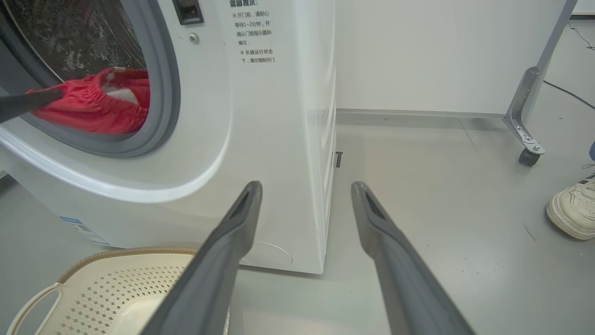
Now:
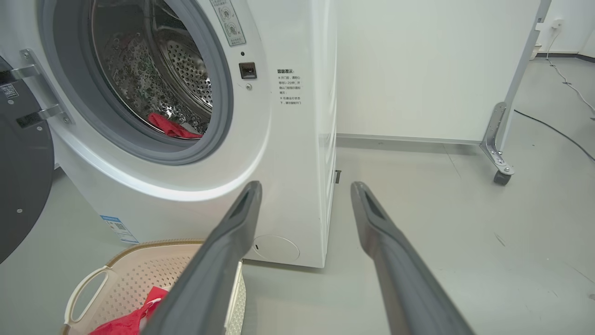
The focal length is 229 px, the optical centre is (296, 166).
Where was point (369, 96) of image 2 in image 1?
[375, 63]
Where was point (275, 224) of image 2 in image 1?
[259, 227]
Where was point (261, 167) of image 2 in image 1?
[230, 156]
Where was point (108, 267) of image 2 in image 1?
[60, 284]
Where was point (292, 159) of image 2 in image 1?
[270, 148]
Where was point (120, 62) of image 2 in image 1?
[58, 27]
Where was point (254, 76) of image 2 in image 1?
[198, 19]
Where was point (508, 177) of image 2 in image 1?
[537, 156]
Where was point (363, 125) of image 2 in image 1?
[367, 99]
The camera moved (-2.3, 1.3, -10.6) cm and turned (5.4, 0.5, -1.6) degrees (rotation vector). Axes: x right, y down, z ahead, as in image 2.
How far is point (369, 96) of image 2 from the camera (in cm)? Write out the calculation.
In image 1: (375, 63)
Lens distortion: small
Corrected for the turn = (375, 63) rotated by (-5.4, -0.5, 1.6) degrees = (372, 90)
Shift in y = 90 - 96 = -6 px, too small to triangulate
Depth by eye ≈ 83.3 cm
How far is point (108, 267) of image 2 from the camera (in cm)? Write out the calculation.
In image 1: (60, 284)
Lens distortion: too large to triangulate
Depth by eye ≈ 42.8 cm
